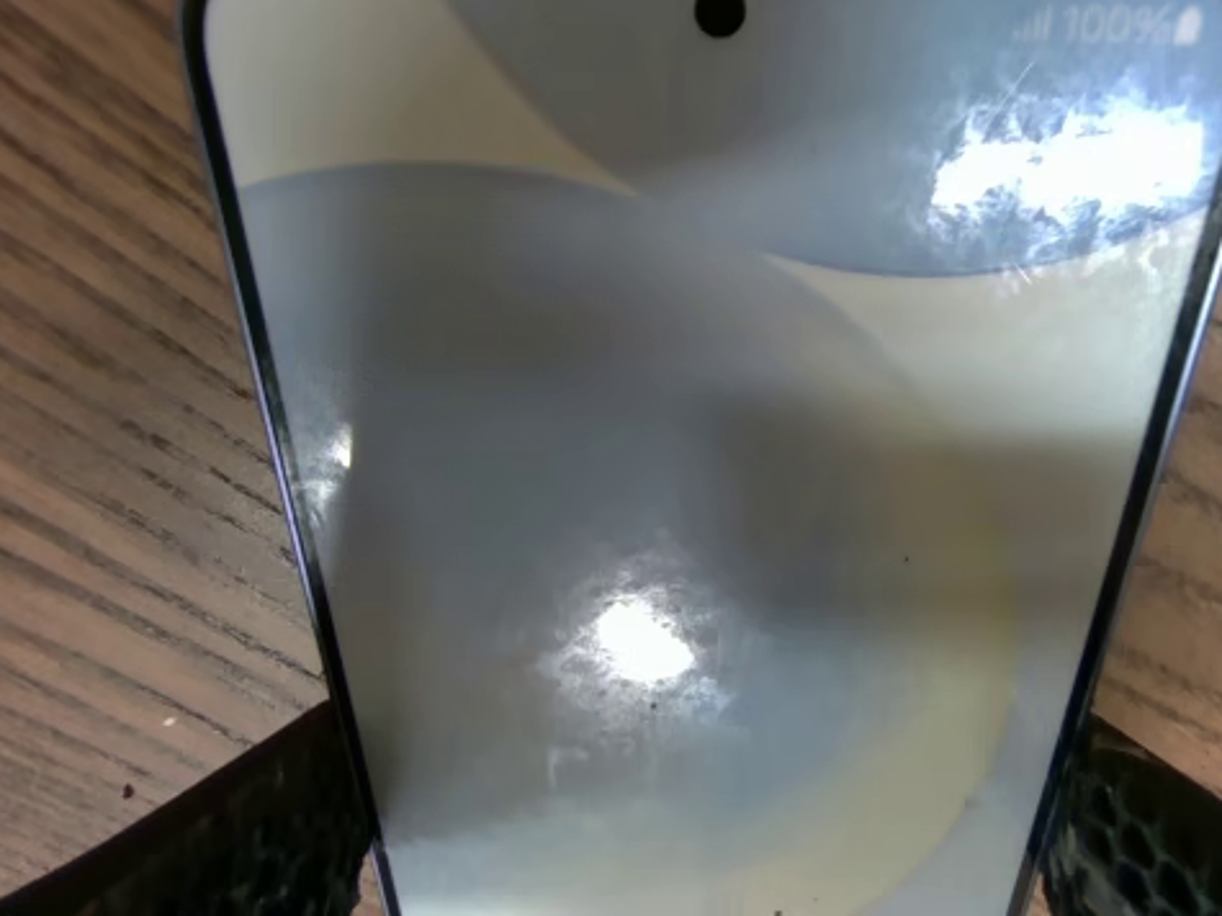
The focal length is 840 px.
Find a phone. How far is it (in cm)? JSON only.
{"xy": [726, 268], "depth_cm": 6.5}
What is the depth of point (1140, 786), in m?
0.075
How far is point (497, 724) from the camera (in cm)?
8.5
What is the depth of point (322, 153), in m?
0.062
